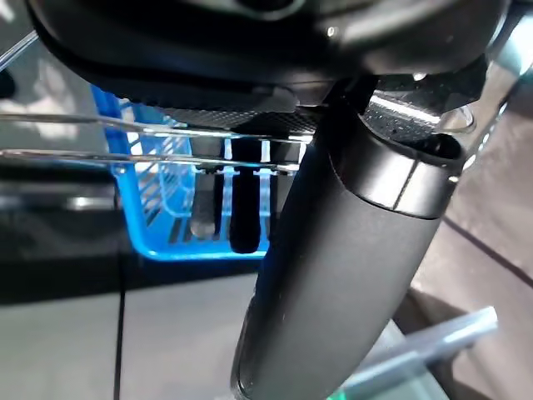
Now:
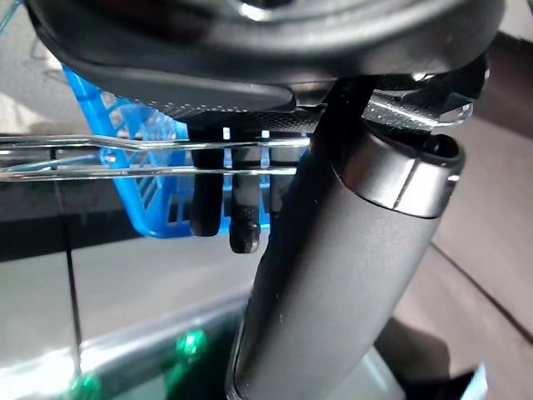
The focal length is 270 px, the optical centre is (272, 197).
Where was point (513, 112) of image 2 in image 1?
out of view
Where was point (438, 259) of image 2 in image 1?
out of view
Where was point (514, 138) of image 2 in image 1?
out of view
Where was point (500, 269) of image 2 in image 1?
out of view
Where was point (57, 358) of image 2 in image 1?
out of view
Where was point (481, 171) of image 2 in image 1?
out of view
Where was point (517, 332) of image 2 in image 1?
out of view
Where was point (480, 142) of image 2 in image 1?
out of view
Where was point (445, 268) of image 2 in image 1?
out of view
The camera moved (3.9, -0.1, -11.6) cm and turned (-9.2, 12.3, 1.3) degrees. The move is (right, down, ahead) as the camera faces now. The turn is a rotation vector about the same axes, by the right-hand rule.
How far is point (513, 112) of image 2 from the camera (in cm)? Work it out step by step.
Same point in image 1: out of view, so can't triangulate
Depth by eye ≈ 72.0 cm
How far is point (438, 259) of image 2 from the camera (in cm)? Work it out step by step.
Same point in image 1: out of view, so can't triangulate
Depth by eye ≈ 93.8 cm
